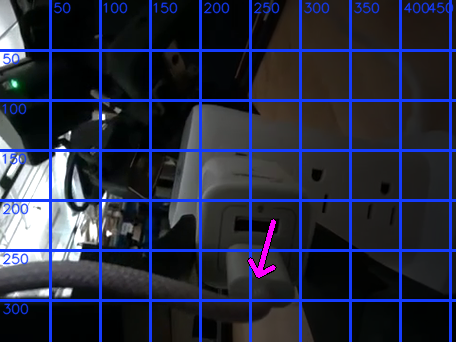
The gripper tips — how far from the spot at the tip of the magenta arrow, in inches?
1.6 in
